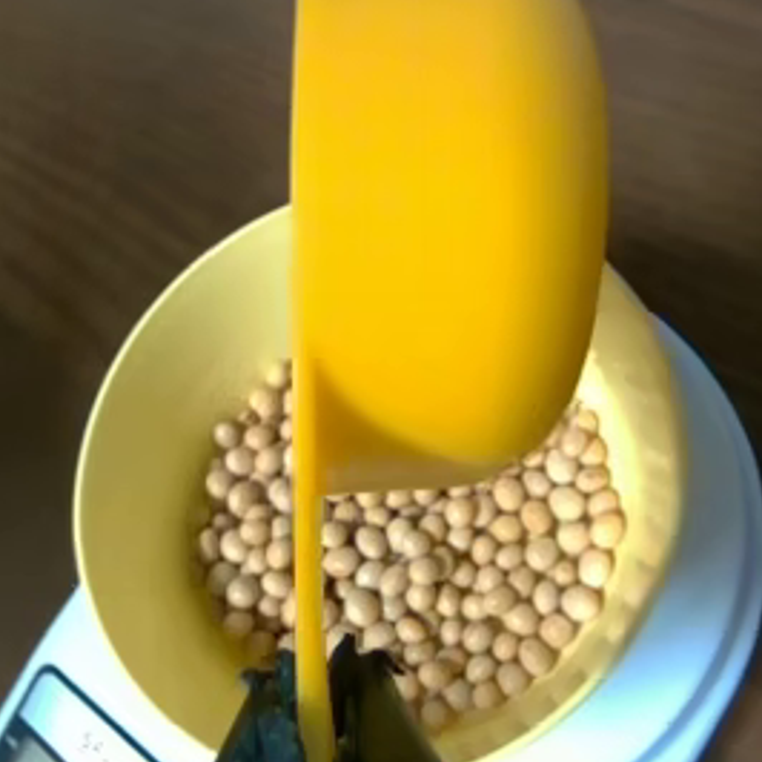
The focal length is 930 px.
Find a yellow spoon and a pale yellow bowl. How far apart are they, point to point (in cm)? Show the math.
Yellow spoon: pixel (448, 101), depth ≈ 9.1 cm
Pale yellow bowl: pixel (210, 339), depth ≈ 21.3 cm
Difference in the image plane ≈ 3.7 cm
Depth difference = 21.3 - 9.1 = 12.2 cm
Distance = √(difference in the image plane² + depth difference²) = √(3.7² + 12.2²) = 12.7 cm
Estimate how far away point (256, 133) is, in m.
0.33
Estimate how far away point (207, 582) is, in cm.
20.7
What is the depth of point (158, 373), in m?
0.21
